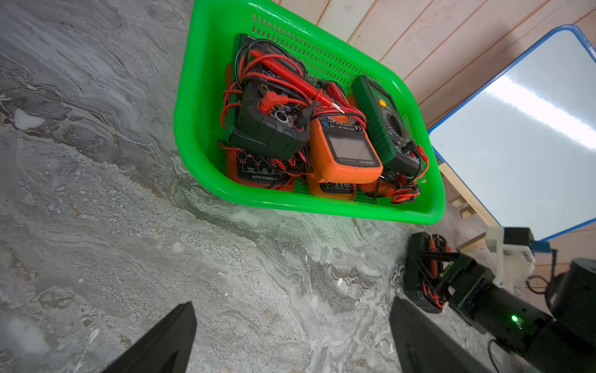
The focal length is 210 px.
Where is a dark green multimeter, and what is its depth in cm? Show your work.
Pixel: (386, 128)
Edge pixels: (360, 75), (408, 176)
Apparent span = sqrt((408 - 360)^2 + (176 - 75)^2) = 112 px
Actual span: about 15.5 cm
Distance from the camera = focal length * actual span / apparent span = 210 * 15.5 / 112 = 29.1 cm
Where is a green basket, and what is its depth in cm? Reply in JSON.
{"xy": [334, 61], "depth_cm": 32.6}
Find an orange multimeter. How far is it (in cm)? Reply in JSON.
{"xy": [344, 158], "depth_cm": 22.9}
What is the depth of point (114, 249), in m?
0.20
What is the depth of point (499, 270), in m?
0.28
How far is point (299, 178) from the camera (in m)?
0.32
